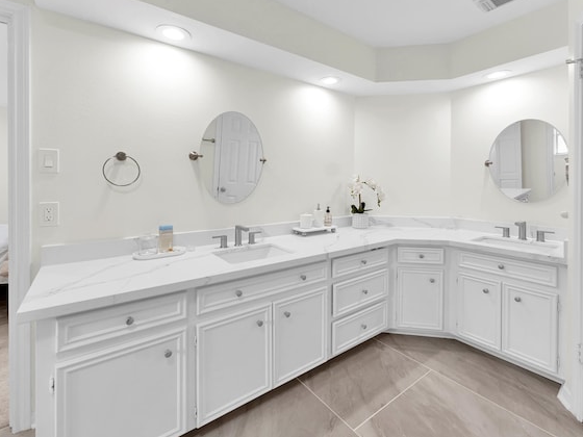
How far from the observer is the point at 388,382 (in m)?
1.93

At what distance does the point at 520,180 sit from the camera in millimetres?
2452

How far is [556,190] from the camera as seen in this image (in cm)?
228

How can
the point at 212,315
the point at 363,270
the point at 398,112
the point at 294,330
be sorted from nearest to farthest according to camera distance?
the point at 212,315 < the point at 294,330 < the point at 363,270 < the point at 398,112

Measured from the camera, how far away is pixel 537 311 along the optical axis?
1.92 m

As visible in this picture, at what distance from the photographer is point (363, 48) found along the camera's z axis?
256 centimetres

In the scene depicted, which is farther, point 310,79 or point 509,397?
point 310,79

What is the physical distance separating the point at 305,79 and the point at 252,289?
1857mm

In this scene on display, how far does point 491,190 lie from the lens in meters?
2.63

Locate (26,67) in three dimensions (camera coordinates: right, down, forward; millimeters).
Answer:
(-1297, -742, 1454)

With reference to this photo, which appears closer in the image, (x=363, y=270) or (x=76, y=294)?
(x=76, y=294)

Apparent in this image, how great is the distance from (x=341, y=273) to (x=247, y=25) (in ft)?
5.53

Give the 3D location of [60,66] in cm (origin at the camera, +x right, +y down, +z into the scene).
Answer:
(-121, -80, 156)

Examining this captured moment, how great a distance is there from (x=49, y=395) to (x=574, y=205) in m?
2.51

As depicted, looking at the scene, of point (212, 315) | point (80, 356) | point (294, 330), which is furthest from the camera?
point (294, 330)

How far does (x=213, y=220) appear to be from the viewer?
2.12 metres

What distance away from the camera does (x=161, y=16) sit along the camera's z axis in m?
1.60

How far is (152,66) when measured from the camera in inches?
71.8

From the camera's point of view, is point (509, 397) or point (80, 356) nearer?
point (80, 356)

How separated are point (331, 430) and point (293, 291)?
0.72m

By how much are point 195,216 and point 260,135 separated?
82 cm

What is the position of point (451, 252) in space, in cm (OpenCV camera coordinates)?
(125, 26, 235)

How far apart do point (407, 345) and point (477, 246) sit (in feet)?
3.05
